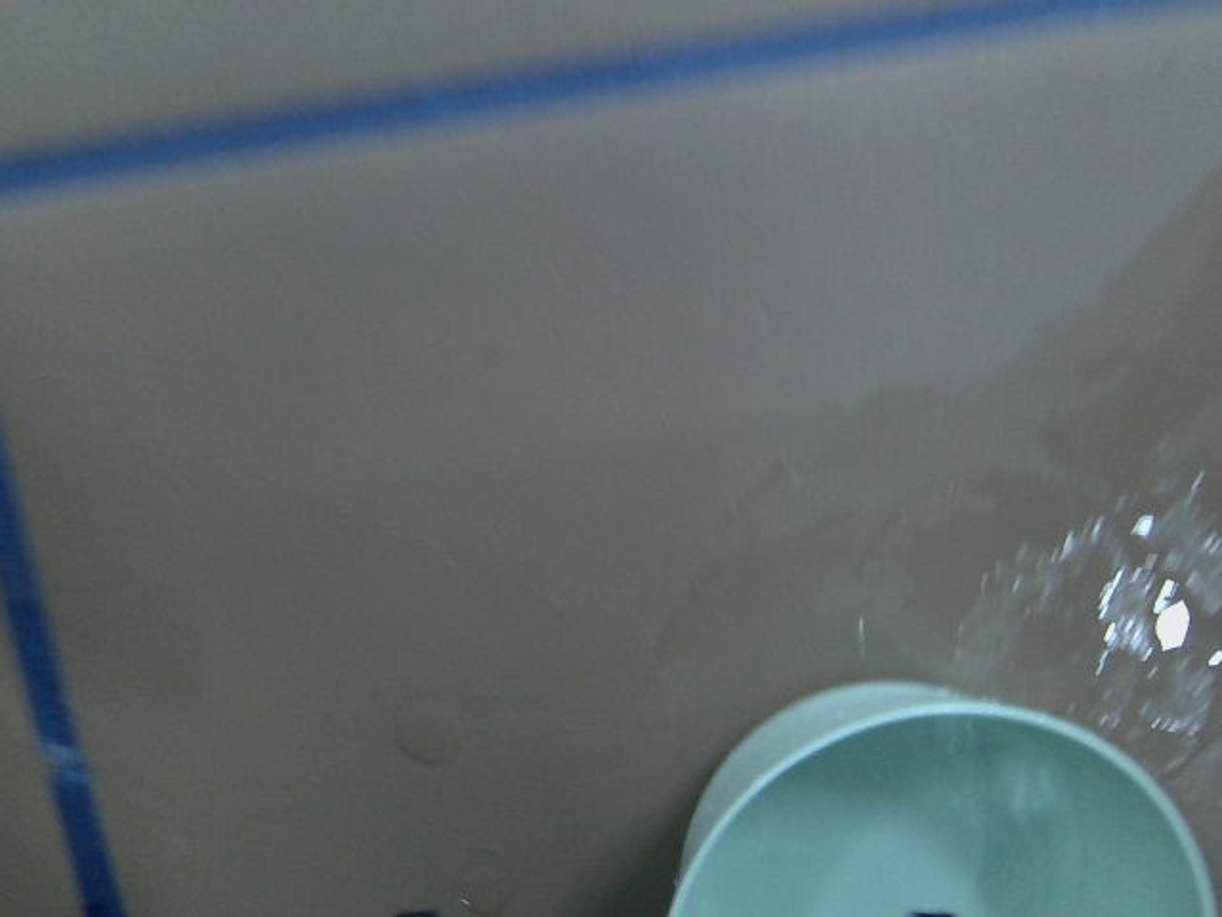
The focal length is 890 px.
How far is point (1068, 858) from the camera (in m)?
0.214
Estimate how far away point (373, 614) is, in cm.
20.9
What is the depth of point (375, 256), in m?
0.201
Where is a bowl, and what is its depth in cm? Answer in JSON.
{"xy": [946, 812], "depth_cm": 21.9}
